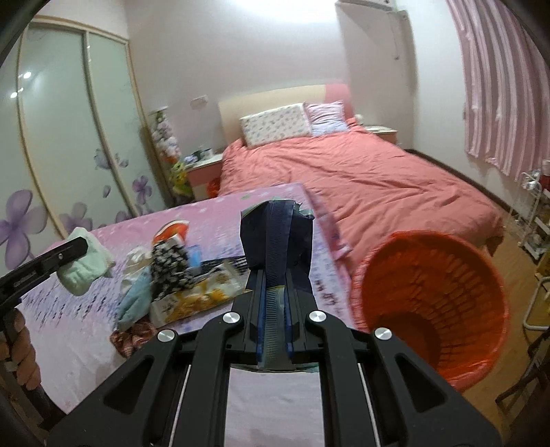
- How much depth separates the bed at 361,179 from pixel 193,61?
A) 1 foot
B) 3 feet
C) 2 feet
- C) 2 feet
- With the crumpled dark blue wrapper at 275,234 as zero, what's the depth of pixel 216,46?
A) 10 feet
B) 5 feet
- B) 5 feet
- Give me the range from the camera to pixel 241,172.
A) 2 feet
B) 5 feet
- B) 5 feet
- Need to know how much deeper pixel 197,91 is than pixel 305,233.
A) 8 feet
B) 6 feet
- B) 6 feet
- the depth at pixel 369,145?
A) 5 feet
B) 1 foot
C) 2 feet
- A) 5 feet
